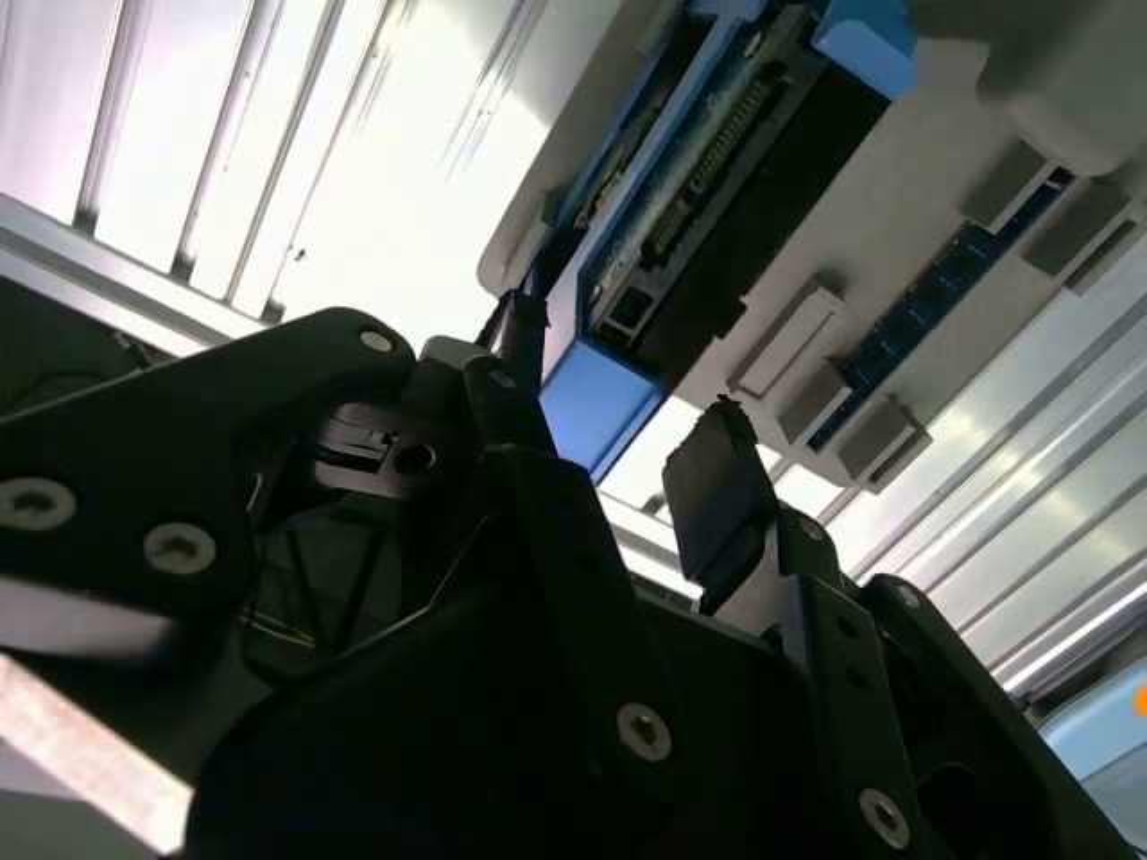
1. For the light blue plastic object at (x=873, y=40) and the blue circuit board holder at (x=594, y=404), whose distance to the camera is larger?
The blue circuit board holder
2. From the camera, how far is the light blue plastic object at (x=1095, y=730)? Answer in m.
0.393 m
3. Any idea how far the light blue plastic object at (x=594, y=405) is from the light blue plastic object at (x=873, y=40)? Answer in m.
0.078 m
